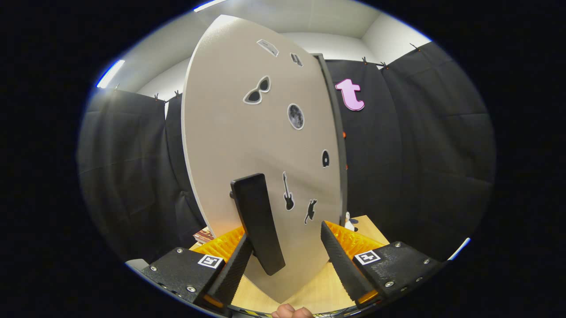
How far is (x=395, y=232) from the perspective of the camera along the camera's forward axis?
785 mm

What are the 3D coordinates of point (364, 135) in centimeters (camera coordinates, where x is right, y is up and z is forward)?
(48.8, 21.2, 80.1)

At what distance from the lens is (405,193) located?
75.2 centimetres

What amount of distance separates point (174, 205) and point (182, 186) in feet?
0.640

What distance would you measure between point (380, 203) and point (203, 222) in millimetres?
1352

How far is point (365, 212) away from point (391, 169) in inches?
14.78

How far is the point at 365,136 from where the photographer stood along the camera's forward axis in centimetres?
80.0

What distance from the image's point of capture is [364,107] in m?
0.779

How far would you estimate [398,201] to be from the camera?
787mm

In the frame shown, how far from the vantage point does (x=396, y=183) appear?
2.574ft

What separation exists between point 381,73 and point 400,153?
0.736 meters

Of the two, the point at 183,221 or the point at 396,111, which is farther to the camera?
the point at 183,221

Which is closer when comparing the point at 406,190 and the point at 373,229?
the point at 373,229

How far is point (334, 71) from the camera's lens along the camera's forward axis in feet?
2.531

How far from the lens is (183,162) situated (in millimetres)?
906

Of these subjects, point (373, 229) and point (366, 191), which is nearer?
point (373, 229)

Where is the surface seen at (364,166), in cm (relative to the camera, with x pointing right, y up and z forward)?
(48.5, -1.1, 82.0)

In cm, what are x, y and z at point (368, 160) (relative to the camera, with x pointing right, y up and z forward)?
(51.2, 3.4, 81.3)

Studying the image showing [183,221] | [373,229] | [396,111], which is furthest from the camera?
[183,221]

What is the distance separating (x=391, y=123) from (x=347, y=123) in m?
0.335

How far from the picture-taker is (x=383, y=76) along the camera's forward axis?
2.334ft

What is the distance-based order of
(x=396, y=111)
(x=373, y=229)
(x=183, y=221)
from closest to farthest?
1. (x=373, y=229)
2. (x=396, y=111)
3. (x=183, y=221)

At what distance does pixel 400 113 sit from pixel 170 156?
5.798ft
